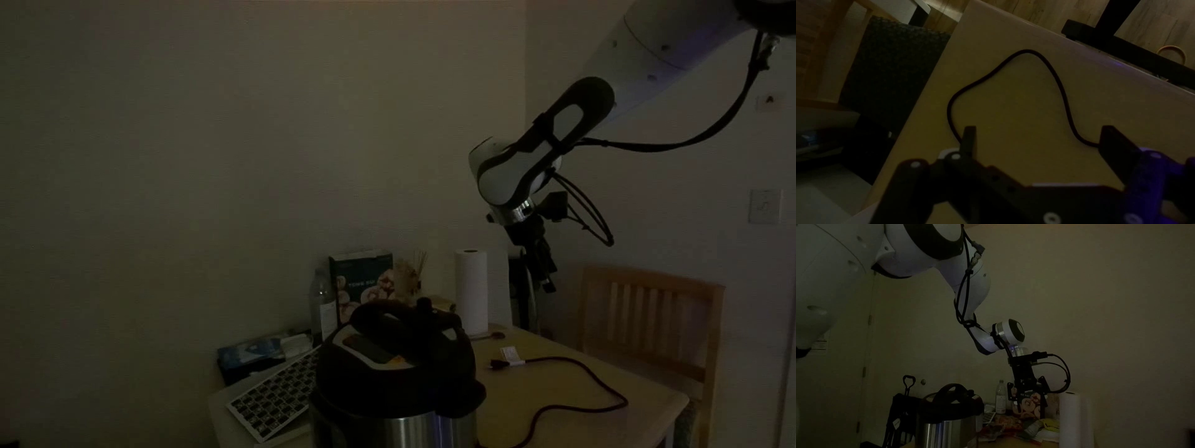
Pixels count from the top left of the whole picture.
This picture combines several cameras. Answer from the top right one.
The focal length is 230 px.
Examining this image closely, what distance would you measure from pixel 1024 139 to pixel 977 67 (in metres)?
0.174

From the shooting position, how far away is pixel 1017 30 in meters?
0.461

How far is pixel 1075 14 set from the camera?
1195 mm

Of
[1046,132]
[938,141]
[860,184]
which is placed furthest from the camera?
[860,184]

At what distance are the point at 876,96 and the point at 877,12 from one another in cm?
35.2

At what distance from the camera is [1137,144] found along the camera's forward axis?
40.5cm

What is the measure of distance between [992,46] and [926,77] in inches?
16.24

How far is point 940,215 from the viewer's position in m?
0.466

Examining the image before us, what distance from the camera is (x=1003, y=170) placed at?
0.447 metres

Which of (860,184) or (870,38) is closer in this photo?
(870,38)

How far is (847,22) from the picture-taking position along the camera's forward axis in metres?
0.871

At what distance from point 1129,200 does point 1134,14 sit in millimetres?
1342

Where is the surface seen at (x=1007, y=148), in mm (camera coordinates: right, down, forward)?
(21, 70, 448)

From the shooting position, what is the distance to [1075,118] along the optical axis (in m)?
0.428

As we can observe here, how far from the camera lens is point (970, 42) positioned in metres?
0.479

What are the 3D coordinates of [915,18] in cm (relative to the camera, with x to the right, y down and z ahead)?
(-46.5, -53.5, 130.7)

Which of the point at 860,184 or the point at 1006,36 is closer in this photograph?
the point at 1006,36

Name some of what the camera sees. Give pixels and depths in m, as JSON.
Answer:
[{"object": "pale yellowish table", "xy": [1011, 109], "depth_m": 0.452}]
